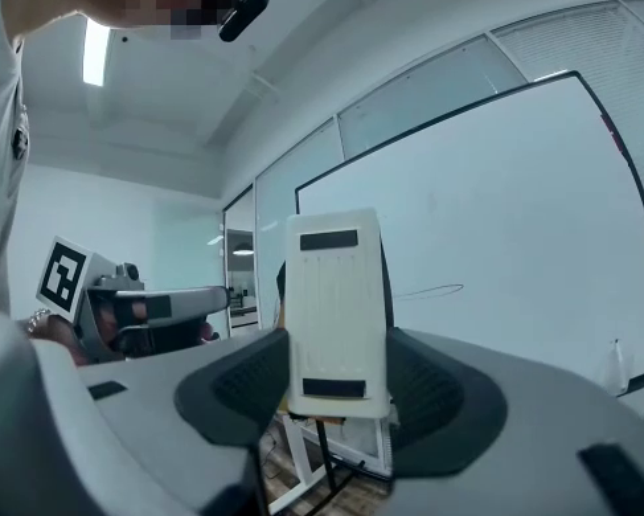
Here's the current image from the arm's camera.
The eraser at pixel (335, 295) or pixel (503, 107), farther from camera?
[A] the eraser at pixel (335, 295)
[B] pixel (503, 107)
B

What's the as-the-crow-flies distance from the eraser at pixel (335, 295) to pixel (446, 152)?
[A] 32.0 cm
[B] 61.8 cm
B

Distance of pixel (237, 107) relative to pixel (369, 68)?
[A] 186.0 cm
[B] 100.0 cm
A

